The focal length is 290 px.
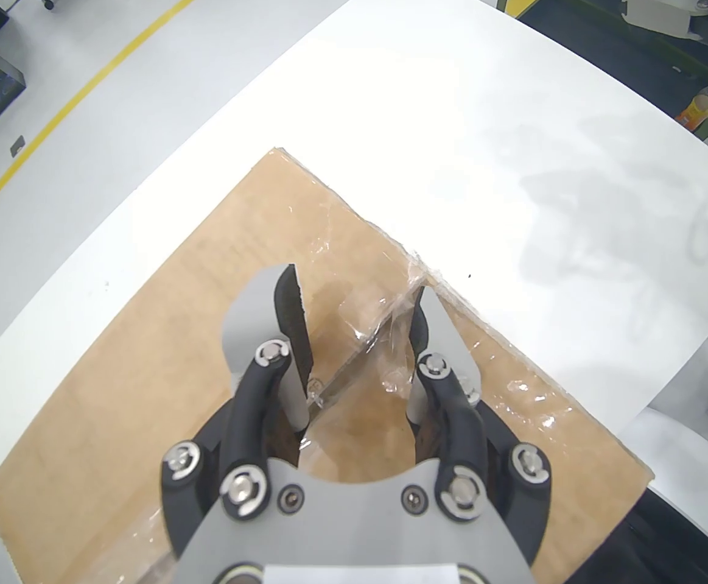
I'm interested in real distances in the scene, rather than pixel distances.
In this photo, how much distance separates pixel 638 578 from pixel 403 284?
742 millimetres

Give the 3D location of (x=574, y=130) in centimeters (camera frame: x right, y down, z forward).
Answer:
(24.5, -18.0, 30.9)

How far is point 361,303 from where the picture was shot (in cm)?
13.8

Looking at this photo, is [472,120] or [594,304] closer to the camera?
[594,304]

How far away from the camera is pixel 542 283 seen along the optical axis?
0.282 metres

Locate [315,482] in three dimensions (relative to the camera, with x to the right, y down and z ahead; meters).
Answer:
(-0.008, 0.041, 0.060)

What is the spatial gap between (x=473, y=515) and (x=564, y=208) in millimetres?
335

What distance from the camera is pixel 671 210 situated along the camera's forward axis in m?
0.271

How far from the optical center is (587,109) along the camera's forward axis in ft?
1.022

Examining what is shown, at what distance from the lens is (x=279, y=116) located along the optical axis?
0.384 m

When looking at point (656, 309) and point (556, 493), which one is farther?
point (656, 309)

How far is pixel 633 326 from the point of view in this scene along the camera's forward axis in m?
0.257

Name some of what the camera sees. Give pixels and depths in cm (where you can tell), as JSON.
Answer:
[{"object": "white table", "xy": [462, 154], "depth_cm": 32.7}, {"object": "green cart", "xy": [585, 7], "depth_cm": 88.6}, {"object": "orange drink bottle", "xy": [702, 105]}, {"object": "sealed cardboard box", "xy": [161, 366], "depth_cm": 15.5}]

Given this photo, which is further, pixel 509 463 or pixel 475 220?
pixel 475 220

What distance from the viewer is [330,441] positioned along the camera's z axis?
135 mm

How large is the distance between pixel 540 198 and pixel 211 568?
36.8cm

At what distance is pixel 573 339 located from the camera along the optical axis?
266 millimetres

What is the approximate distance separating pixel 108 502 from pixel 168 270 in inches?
5.13
